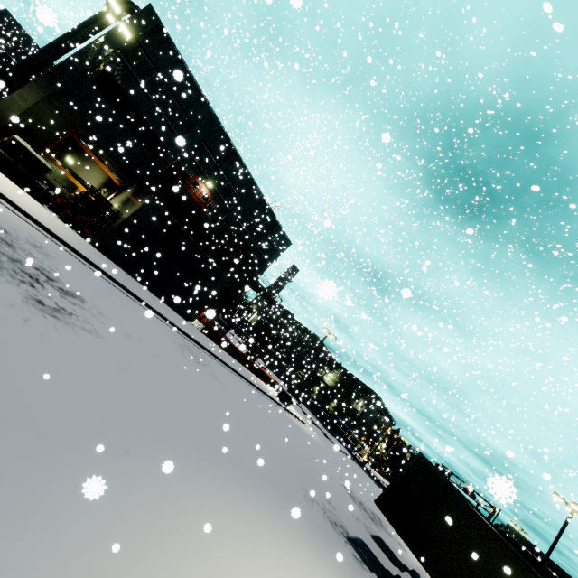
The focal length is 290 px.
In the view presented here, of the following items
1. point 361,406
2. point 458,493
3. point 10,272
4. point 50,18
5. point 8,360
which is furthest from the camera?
point 361,406

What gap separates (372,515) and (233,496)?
1903 centimetres

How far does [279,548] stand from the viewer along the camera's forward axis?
23.0ft

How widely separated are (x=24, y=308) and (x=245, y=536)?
23.6ft

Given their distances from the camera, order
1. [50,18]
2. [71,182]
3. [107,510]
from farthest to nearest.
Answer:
[71,182], [107,510], [50,18]

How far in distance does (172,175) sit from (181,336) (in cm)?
1563

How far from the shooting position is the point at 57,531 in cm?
338

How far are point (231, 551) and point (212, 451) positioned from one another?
125 inches

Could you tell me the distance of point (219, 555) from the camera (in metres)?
5.18

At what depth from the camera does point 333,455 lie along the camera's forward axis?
31.8 meters

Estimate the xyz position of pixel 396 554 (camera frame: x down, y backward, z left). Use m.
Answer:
(15.48, -16.88, -6.30)

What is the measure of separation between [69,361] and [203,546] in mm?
4646

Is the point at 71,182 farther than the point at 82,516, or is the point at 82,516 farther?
the point at 71,182

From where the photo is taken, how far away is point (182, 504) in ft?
18.2

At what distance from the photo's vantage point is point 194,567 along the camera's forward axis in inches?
179

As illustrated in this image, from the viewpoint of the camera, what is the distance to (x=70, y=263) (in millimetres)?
12508

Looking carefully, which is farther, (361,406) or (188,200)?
(361,406)

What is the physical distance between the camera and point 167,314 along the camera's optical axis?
19328mm

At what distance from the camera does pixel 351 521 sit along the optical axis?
14.7 meters

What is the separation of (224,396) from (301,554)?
8.28 meters

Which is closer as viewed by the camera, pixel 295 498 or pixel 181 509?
pixel 181 509

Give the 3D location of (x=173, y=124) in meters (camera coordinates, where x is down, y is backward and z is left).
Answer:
(-14.45, -25.34, 10.10)

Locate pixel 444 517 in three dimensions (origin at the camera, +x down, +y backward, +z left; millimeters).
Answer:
(8600, -10898, -5875)
